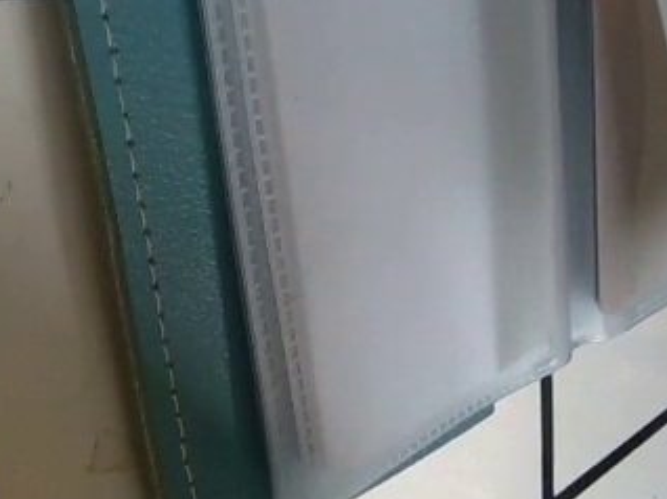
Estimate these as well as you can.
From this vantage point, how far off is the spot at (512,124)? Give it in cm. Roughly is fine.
12 centimetres
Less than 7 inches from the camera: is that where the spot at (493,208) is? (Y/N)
Y
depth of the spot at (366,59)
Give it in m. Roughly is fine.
0.10 metres
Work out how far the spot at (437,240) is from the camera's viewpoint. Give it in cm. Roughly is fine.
11 centimetres
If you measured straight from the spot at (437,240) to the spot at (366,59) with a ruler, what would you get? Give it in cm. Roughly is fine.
3 centimetres
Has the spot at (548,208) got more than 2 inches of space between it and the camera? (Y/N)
Y
